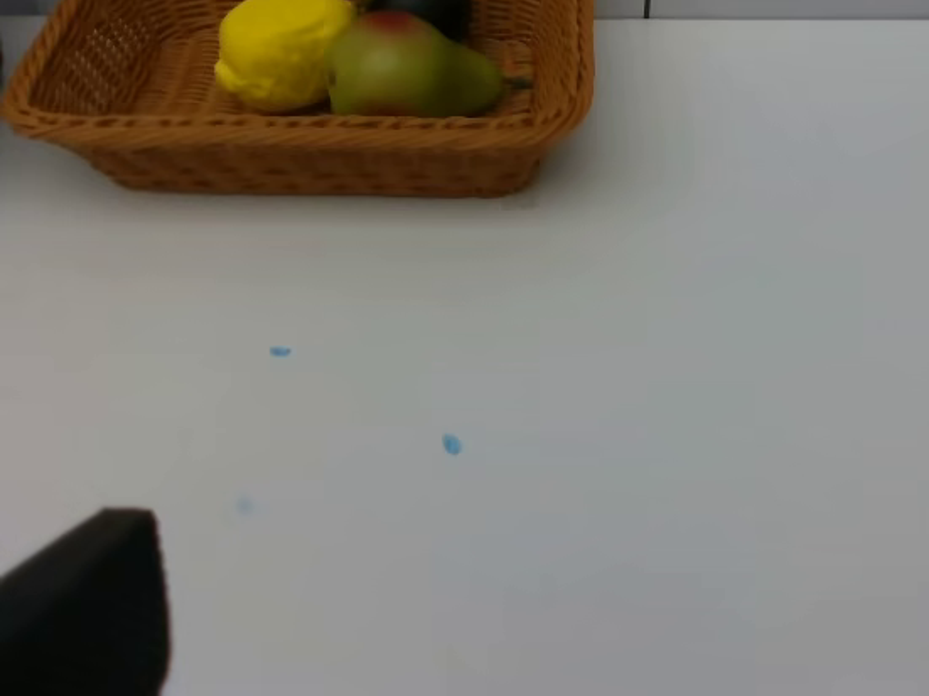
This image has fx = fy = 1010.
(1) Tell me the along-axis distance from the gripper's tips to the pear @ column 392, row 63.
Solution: 16.4 in or so.
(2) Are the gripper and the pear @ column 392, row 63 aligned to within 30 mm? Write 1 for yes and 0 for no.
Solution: 0
